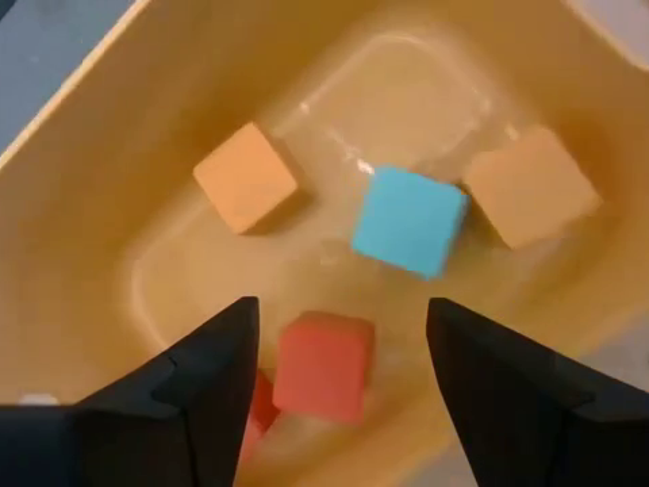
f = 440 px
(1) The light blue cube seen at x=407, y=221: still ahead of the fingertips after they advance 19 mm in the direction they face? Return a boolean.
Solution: true
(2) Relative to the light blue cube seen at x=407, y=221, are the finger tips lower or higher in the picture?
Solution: lower
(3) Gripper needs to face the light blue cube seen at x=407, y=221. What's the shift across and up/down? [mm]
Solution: right: 23 mm, up: 15 mm
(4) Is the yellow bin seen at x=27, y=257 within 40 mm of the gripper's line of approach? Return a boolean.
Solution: false
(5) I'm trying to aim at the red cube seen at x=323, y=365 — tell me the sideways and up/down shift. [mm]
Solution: left: 3 mm, down: 32 mm
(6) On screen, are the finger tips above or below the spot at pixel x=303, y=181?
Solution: below
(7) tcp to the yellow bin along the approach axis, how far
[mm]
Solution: approximately 46 mm
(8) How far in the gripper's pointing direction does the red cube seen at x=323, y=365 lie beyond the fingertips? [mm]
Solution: approximately 28 mm
